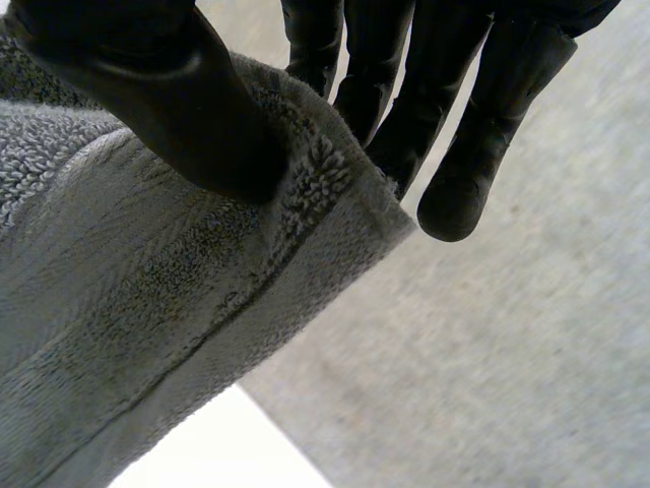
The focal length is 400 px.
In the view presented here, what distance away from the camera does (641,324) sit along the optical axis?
624 millimetres

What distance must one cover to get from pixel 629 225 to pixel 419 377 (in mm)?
421

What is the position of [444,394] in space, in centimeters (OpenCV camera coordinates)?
(21.6, 27.1, 70.0)

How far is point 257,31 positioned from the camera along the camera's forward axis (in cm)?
78.9

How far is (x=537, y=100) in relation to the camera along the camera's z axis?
2.177 feet

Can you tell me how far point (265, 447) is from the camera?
715 mm

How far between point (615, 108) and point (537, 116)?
114 mm

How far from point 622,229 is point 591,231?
43mm

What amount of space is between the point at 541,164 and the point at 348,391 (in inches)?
20.58

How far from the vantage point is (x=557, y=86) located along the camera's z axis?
2.148 feet

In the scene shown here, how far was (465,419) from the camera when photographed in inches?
27.22

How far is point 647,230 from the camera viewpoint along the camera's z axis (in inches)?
24.49

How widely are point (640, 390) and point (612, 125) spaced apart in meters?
0.422

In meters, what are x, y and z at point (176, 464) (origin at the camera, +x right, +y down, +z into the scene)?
(-0.211, 0.324, 0.576)

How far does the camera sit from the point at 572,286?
65.0cm

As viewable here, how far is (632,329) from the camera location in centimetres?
62.7

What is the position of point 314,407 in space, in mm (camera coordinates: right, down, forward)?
(-13, 316, 759)

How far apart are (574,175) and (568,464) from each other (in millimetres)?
473
